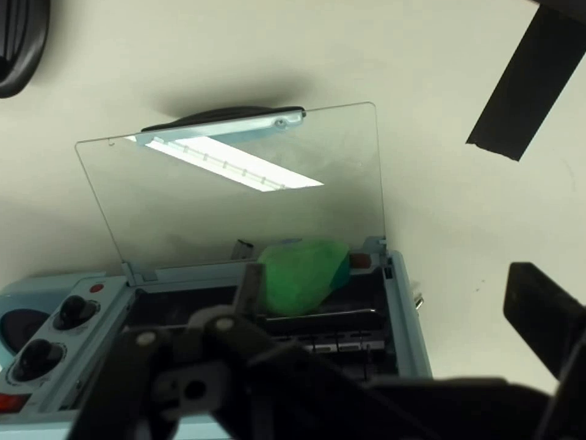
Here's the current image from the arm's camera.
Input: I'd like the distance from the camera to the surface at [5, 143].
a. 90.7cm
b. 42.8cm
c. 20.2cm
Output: b
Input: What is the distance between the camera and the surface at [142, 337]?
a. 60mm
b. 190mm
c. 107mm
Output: c
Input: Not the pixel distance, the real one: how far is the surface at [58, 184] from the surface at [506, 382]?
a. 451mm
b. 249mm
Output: a
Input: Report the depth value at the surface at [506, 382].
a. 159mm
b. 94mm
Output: b
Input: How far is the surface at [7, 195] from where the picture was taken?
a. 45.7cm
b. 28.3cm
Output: a
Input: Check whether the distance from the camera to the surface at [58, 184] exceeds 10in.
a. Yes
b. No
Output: a
